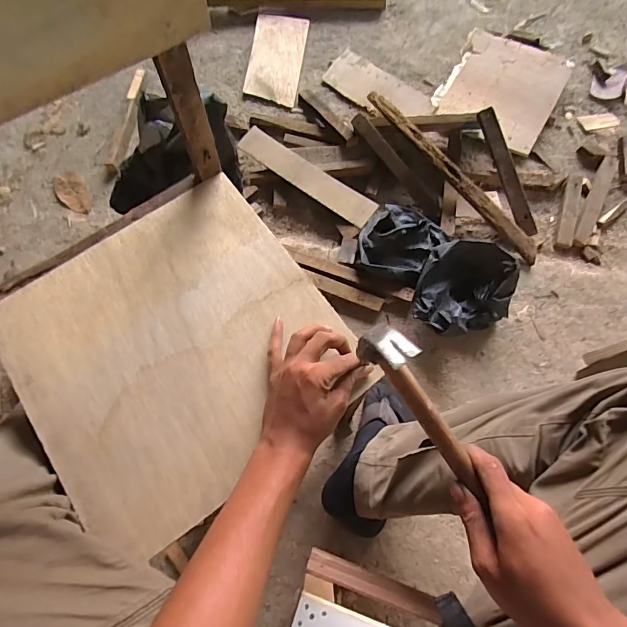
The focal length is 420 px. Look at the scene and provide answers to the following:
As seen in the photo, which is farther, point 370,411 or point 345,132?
point 345,132

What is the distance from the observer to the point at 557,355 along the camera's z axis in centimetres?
78.4

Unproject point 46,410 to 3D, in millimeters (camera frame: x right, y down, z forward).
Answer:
(-287, 104, 447)

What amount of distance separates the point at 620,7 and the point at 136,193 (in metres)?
1.32

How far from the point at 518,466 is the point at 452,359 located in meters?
0.35

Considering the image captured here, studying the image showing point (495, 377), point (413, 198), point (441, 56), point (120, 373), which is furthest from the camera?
point (441, 56)

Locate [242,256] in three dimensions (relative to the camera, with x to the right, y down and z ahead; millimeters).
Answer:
(-86, -69, 506)

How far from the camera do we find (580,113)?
0.99 meters

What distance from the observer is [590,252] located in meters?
0.87

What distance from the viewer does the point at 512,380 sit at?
766 millimetres

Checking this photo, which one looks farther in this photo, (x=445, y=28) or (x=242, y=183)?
(x=445, y=28)

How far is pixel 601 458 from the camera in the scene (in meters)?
0.41

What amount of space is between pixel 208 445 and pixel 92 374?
0.15 metres

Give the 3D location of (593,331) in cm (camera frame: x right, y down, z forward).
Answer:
(53.7, 3.5, 79.9)

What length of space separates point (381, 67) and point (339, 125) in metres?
0.27

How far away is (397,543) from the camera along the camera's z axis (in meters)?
0.68

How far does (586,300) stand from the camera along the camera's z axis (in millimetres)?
823

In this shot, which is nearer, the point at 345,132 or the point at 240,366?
the point at 240,366

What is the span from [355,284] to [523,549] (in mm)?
568

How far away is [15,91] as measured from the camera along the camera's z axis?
325 mm

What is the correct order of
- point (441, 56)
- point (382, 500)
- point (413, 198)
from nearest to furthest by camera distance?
point (382, 500) → point (413, 198) → point (441, 56)

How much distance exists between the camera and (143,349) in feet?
1.53

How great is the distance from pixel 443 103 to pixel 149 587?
1068 millimetres
